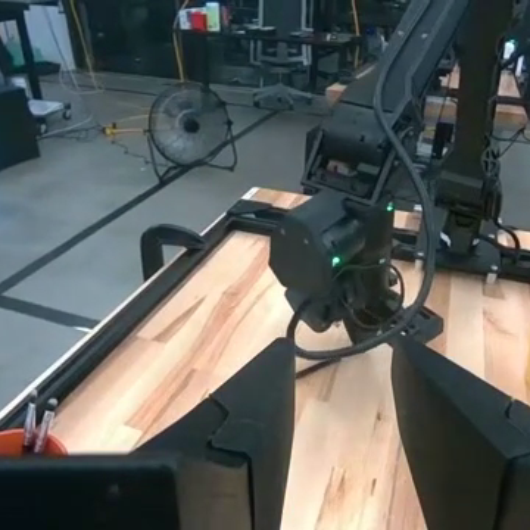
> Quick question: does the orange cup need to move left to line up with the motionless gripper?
No.
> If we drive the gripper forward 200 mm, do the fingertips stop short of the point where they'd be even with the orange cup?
No.
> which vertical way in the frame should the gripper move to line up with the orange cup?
down
